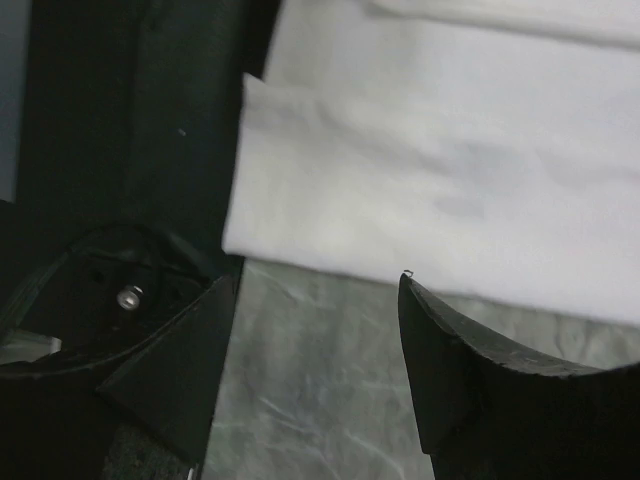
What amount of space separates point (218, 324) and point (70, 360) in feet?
0.190

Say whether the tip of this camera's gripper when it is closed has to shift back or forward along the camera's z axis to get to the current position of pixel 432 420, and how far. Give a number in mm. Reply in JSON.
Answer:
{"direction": "back", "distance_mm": 53}

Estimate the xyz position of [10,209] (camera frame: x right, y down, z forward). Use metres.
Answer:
(-0.161, -0.014, 0.197)

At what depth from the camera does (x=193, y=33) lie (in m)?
0.184

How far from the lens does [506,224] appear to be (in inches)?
8.22

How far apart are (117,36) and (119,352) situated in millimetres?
169

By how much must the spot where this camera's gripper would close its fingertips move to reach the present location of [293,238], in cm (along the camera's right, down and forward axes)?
(-1.3, -1.8, 5.8)

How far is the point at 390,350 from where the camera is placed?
0.725 feet

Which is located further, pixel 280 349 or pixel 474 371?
pixel 280 349

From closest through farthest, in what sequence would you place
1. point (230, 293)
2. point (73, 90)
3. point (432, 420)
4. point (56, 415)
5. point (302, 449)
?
point (56, 415), point (432, 420), point (230, 293), point (73, 90), point (302, 449)

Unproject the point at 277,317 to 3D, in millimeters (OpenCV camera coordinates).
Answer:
(-28, 44, 215)

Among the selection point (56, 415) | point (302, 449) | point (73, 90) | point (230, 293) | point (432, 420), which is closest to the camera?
point (56, 415)

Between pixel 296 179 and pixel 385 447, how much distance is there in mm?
166

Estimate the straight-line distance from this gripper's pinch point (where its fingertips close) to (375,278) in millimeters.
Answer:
71

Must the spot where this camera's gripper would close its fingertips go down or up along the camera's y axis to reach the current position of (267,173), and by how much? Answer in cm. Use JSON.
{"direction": "up", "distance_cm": 5.1}

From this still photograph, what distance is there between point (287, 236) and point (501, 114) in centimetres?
12.6

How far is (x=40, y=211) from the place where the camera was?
198 millimetres

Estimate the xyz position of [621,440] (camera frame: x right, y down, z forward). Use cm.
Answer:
(3.0, 2.0, 3.9)

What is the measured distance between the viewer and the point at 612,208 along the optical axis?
20.9 cm

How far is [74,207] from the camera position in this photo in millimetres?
198

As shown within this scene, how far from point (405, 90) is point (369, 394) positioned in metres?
0.167

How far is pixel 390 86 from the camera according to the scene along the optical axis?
0.635ft

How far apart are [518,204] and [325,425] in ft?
0.542

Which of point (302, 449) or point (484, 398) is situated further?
point (302, 449)

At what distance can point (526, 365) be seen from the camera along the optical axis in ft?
0.222

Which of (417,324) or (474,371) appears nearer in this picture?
(474,371)

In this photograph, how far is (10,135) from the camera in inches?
7.51
